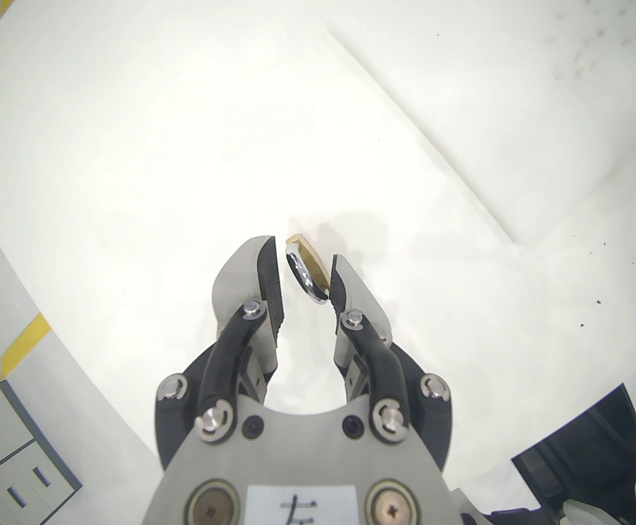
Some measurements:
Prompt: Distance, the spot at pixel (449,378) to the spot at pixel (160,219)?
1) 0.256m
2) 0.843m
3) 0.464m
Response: 1

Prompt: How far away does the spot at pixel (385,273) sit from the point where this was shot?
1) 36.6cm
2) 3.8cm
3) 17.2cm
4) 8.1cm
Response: 3

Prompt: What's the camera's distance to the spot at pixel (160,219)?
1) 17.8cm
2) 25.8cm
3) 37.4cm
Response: 1

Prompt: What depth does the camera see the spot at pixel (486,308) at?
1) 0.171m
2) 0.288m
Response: 1

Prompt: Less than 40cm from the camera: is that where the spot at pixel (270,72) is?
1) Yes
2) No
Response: 1

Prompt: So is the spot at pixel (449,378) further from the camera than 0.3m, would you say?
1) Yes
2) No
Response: 2

